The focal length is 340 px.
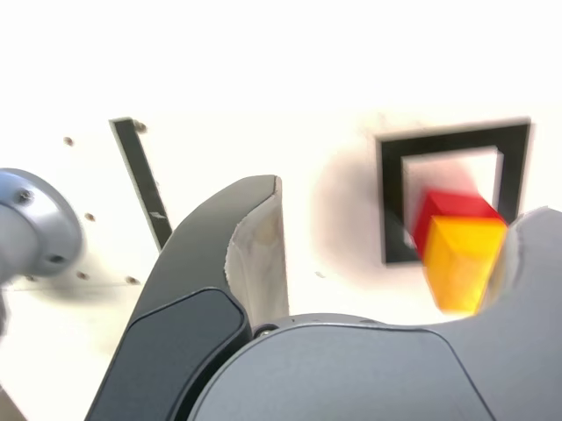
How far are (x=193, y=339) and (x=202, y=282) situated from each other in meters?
0.014

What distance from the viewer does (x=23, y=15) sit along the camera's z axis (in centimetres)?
23.0

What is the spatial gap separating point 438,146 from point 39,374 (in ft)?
1.648

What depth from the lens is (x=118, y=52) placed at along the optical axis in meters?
0.233

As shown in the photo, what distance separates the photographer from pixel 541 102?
0.697ft

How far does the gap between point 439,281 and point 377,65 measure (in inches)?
5.46

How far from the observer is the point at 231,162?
0.258m

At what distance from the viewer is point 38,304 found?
1.168ft

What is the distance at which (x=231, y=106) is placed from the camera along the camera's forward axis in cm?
23.9

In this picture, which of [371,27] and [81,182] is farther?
[81,182]

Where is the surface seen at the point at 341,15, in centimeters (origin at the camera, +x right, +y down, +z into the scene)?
(3.8, -11.9, 20.6)

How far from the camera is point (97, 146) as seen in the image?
266mm

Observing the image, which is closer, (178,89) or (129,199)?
(178,89)

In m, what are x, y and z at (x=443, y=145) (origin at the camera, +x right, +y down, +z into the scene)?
(0.112, -0.045, 0.232)

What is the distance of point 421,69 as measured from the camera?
0.700ft

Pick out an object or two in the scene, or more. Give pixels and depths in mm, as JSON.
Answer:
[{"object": "red cube", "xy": [453, 211], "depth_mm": 216}, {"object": "yellow cube", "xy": [464, 260], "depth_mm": 181}]

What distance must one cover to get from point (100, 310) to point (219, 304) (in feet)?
1.098

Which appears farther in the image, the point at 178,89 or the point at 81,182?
the point at 81,182
